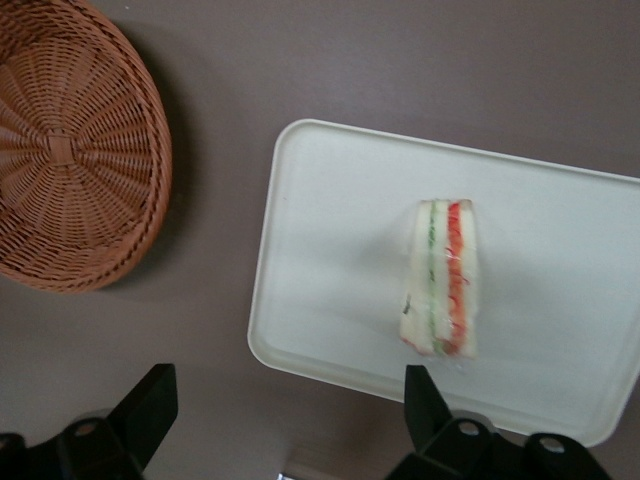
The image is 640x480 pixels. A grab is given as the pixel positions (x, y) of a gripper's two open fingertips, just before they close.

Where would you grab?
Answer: [[395, 276], [485, 280]]

